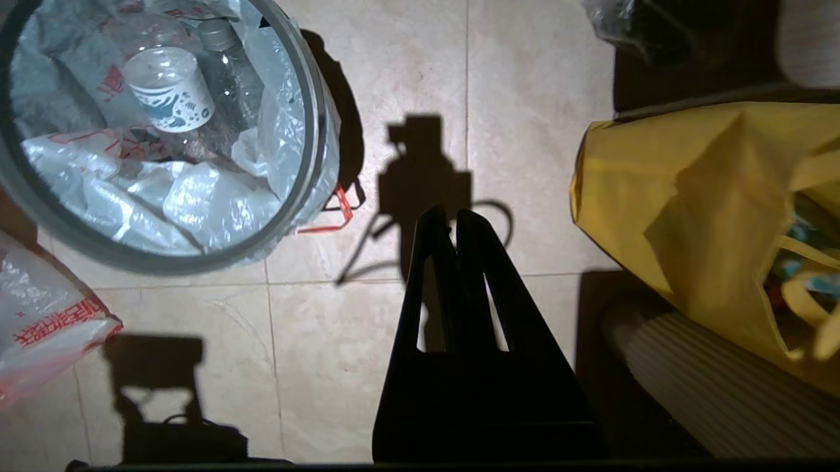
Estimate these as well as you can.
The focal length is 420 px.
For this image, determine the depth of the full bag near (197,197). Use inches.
15.1

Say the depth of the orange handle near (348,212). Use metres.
0.626

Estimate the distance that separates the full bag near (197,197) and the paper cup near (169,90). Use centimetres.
10.7

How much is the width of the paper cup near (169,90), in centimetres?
6.1

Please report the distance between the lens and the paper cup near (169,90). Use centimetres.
39.2

